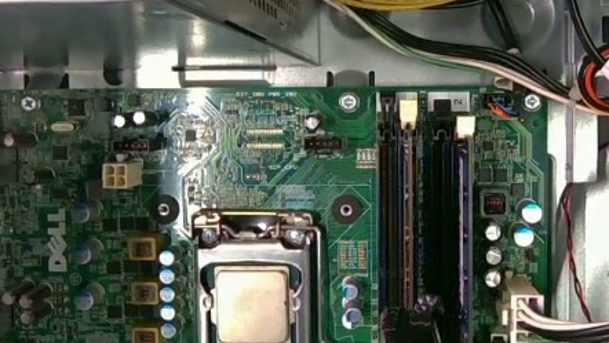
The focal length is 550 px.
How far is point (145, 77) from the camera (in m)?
0.23
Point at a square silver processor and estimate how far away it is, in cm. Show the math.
Location: (252, 295)
Edge pixels: (214, 307), (288, 305)
Size in pixels = √((288 - 214)² + (307 - 305)²) = 74 px
True size ≈ 3.0 cm
Depth = focal length · true size / size in pixels = 550 · 3.0 / 74 = 22.3 cm
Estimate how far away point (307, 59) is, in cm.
20.6
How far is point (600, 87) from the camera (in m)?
0.20
